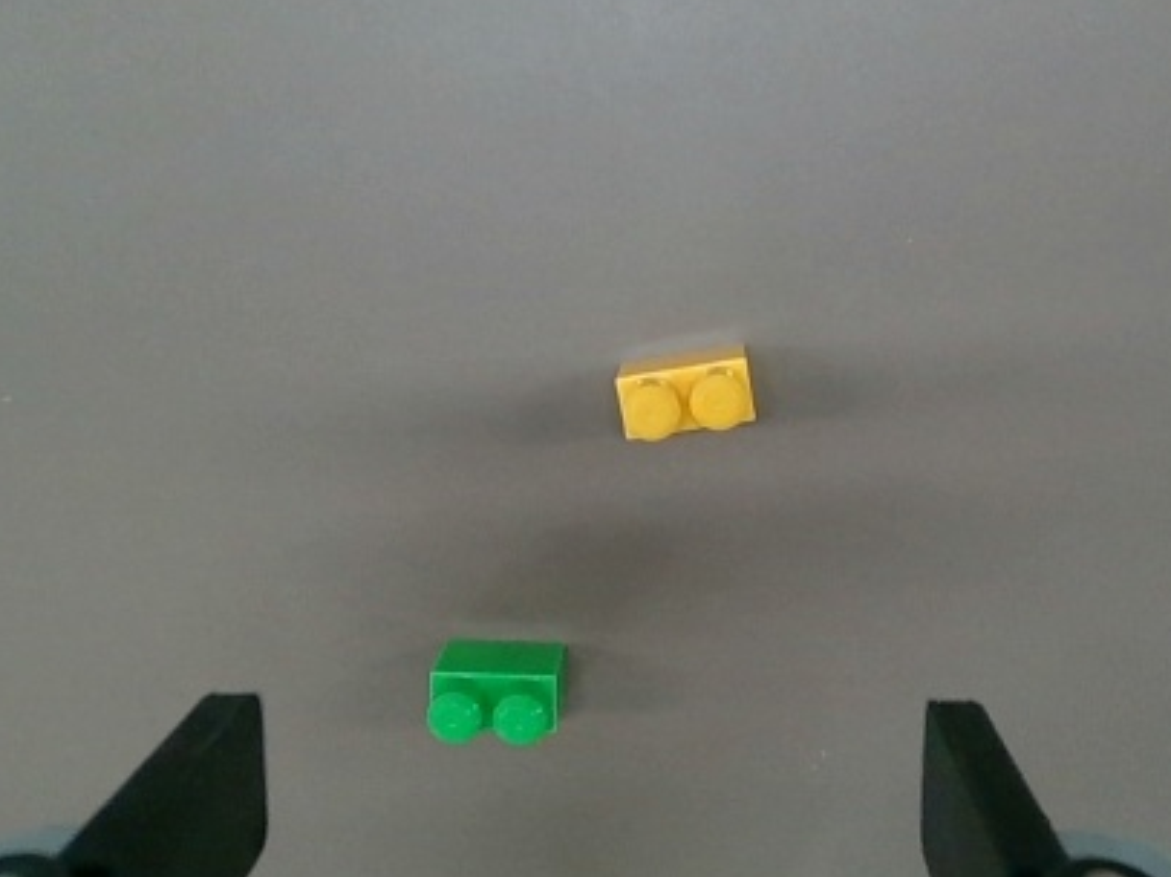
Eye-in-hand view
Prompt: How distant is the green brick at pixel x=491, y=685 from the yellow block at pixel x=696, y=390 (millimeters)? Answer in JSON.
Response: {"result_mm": 181}

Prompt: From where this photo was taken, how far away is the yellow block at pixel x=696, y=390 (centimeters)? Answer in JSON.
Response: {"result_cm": 51.2}

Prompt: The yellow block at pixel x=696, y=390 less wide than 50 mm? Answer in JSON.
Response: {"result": true}

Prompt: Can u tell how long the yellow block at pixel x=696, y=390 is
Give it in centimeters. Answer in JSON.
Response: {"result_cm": 5.9}

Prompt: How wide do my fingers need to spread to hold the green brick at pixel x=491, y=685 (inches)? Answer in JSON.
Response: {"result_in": 2.6}

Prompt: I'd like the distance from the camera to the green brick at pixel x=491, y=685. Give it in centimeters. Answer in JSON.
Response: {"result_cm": 54.7}

